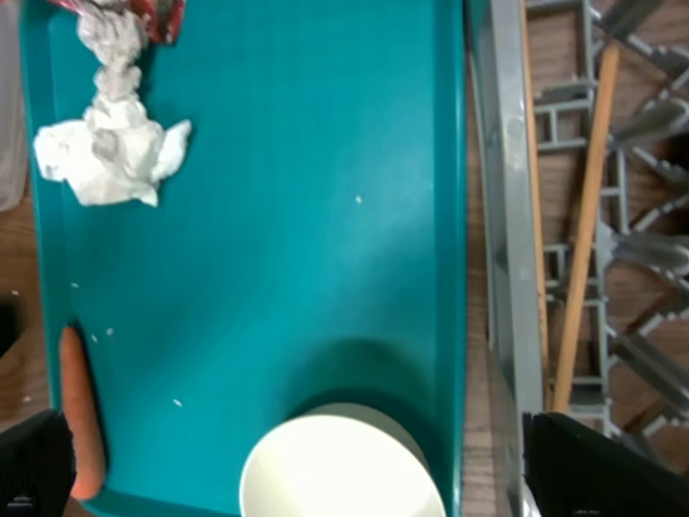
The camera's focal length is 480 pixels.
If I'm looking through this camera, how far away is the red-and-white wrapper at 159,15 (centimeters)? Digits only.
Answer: 29.7
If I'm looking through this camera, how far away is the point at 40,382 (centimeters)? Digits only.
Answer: 37.7
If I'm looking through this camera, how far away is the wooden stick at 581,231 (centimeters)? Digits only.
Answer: 24.8
